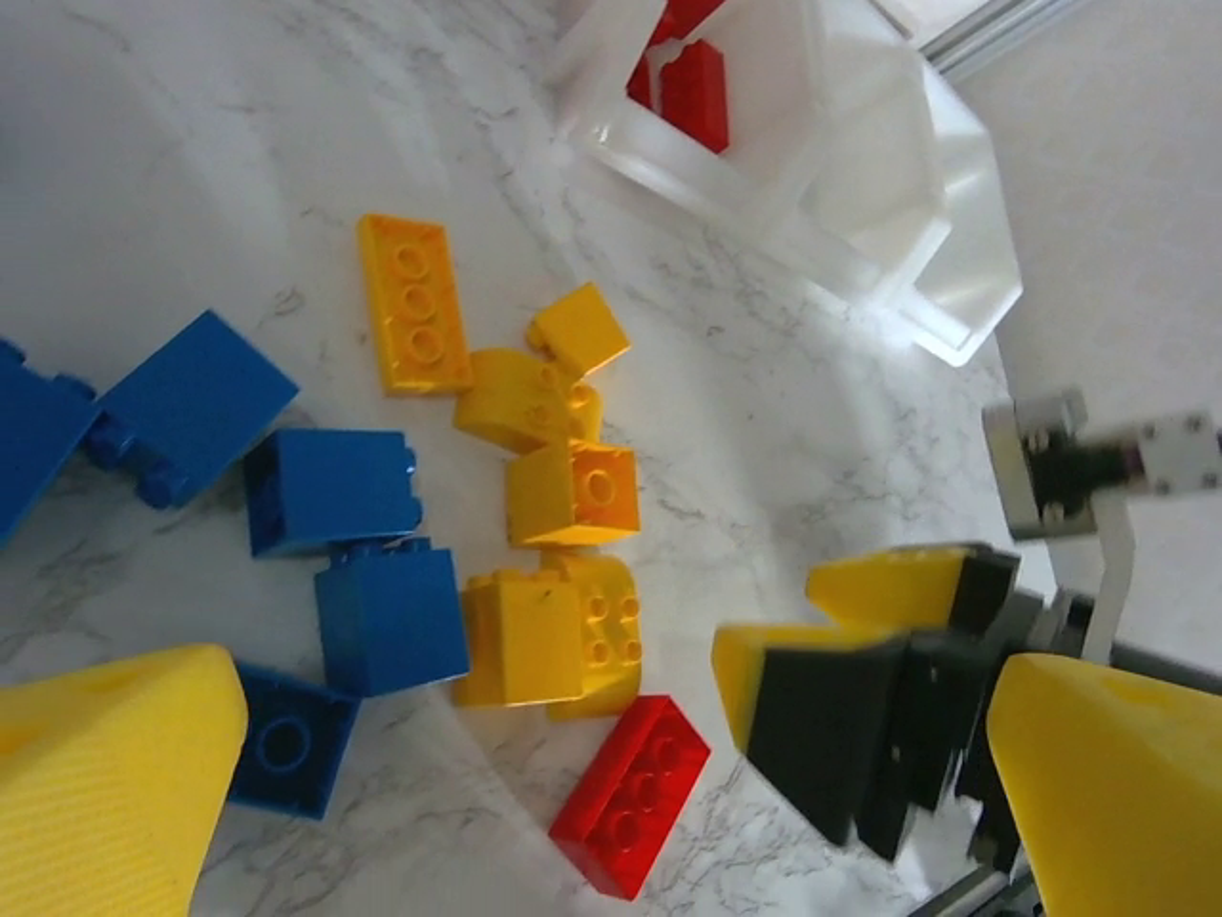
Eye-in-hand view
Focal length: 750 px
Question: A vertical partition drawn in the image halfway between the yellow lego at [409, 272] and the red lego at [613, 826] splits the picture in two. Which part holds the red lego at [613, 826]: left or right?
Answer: right

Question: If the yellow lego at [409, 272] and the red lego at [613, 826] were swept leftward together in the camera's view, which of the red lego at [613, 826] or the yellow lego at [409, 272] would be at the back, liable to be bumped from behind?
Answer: the red lego

